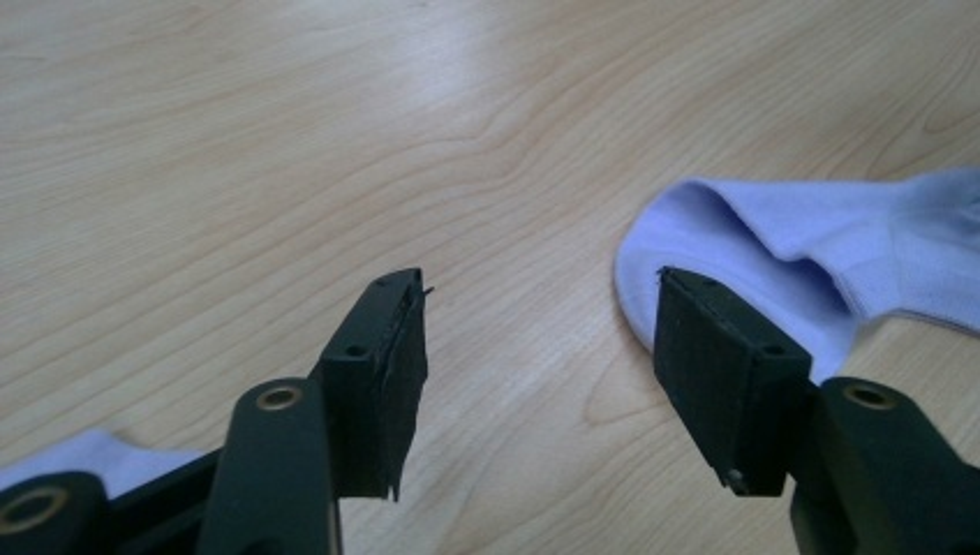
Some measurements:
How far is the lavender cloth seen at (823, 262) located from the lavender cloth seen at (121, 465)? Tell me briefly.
Just about 22.6 centimetres.

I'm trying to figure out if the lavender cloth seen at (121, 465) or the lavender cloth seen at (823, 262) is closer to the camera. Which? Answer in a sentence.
Pretty sure it's the lavender cloth seen at (121, 465).

